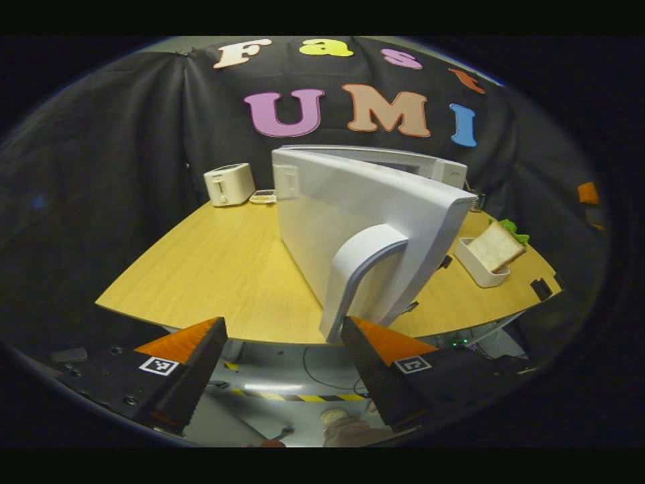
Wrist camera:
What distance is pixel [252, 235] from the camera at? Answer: 0.479 m
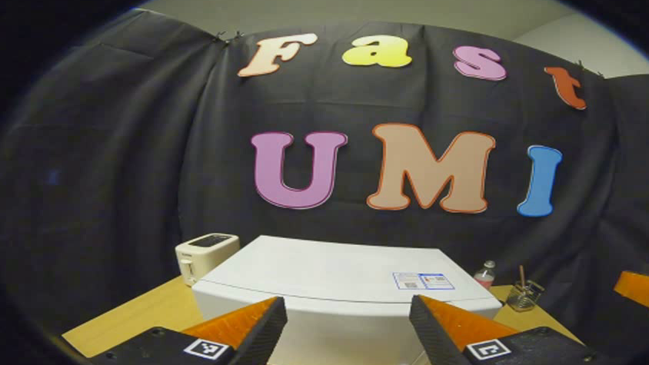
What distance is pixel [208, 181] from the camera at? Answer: 0.772 m
